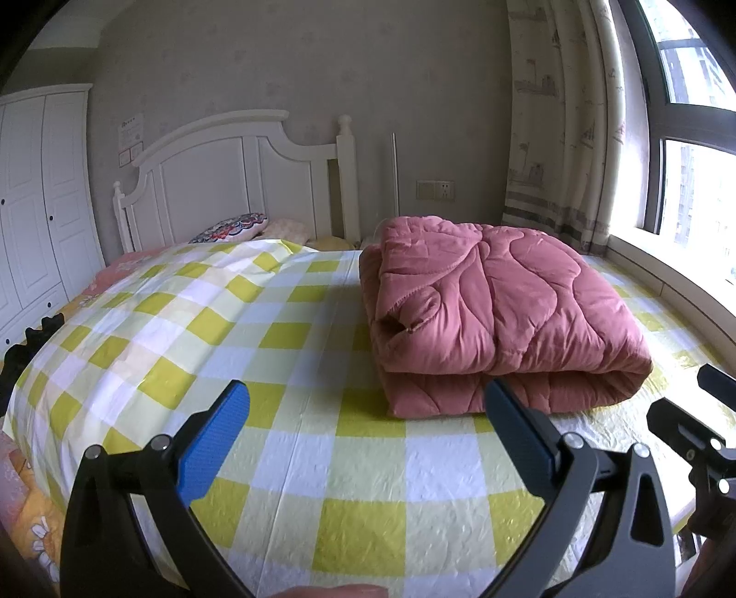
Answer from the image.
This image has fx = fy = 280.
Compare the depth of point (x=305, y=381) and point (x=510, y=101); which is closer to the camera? point (x=305, y=381)
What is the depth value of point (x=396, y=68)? 912 mm
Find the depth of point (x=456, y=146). 1067 mm
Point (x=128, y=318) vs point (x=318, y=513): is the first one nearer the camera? no
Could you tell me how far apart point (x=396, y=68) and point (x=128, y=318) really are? 1301 mm
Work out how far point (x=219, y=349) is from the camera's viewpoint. 320 mm
